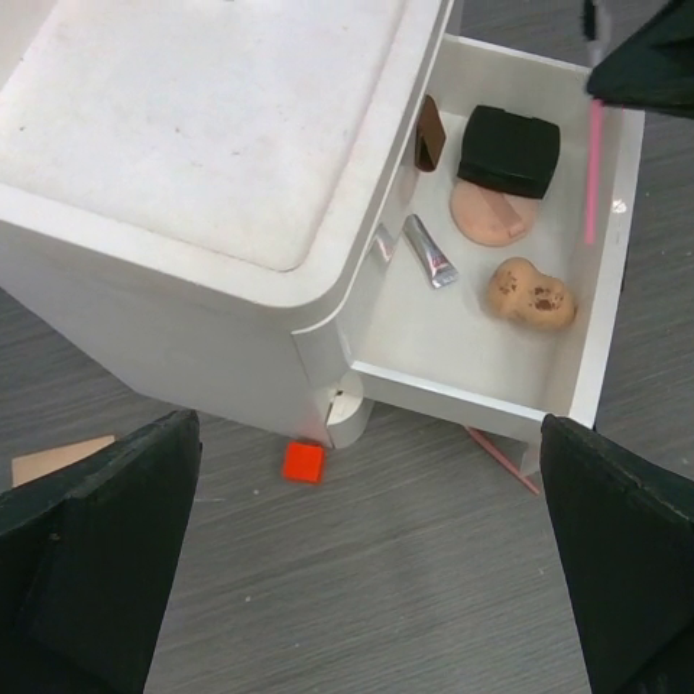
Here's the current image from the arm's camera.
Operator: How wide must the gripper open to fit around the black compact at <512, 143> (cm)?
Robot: 6.4 cm.
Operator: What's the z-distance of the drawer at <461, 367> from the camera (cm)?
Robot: 39.9 cm.
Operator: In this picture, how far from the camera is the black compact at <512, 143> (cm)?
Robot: 42.5 cm.
